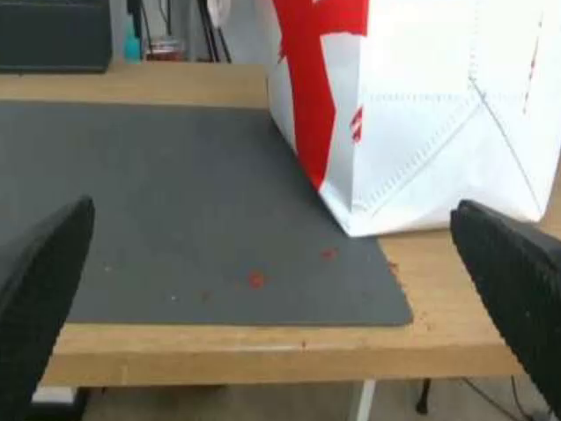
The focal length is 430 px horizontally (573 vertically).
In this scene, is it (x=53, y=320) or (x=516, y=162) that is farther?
(x=516, y=162)

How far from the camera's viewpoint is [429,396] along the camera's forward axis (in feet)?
4.66

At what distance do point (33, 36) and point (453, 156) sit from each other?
0.64m

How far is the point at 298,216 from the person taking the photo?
0.36m

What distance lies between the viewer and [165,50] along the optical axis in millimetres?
1293

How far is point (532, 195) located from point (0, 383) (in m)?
0.40

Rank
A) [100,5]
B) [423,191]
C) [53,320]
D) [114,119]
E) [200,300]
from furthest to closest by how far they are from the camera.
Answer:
[100,5], [114,119], [423,191], [200,300], [53,320]

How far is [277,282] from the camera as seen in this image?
0.28 m

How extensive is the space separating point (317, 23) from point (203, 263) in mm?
162

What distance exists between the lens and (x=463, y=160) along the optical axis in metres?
0.35

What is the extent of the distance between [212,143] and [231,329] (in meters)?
0.26

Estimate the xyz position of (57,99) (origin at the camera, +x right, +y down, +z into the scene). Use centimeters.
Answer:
(-30.6, -11.4, 55.7)

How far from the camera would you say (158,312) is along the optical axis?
0.25m

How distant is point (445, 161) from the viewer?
34.5cm

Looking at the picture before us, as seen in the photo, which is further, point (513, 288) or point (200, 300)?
point (200, 300)

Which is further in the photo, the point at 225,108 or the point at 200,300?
the point at 225,108

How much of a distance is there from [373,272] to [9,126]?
42.6 cm

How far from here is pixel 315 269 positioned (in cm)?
30.1

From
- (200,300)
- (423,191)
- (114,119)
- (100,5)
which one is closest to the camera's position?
(200,300)

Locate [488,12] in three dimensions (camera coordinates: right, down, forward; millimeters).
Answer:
(149, -107, 326)

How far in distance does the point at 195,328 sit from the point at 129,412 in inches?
44.79

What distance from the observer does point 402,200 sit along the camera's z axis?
1.125 feet

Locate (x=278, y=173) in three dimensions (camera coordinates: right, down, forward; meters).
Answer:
(-0.003, -0.027, 0.427)
